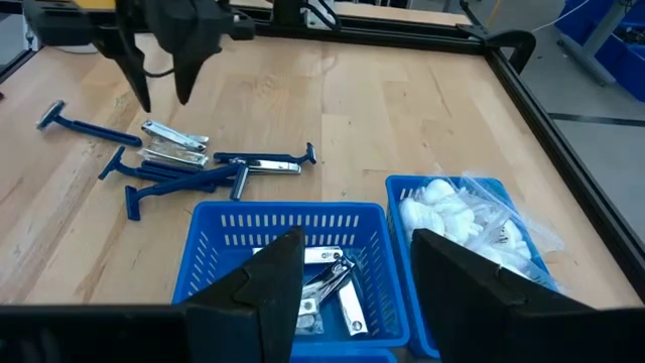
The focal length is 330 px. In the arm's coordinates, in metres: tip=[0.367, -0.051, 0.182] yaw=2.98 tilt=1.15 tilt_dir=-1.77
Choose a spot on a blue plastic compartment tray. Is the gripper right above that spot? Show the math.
Blue plastic compartment tray: at (234, 226)
Going straight down, the gripper lands at: (324, 356)
Offset right in the image: about -0.076 m
Offset up in the image: about 0.103 m
Image right, in the arm's axes = (cos(yaw), sin(yaw)) = (cos(2.98), sin(2.98)) = (-0.987, 0.161)
Image up, in the arm's axes = (-sin(yaw), cos(yaw)) = (-0.161, -0.987)
Move = offset right * image right + offset up * image up = -0.076 * (-0.987, 0.161) + 0.103 * (-0.161, -0.987) = (0.058, -0.114) m
Goal = tip + move = (0.367, -0.051) + (0.058, -0.114) = (0.425, -0.165) m
Length of the move = sqrt(0.058^2 + (-0.114)^2) = 0.128 m
Lined up (within 0.02 m)? 0.128 >= 0.02, so no
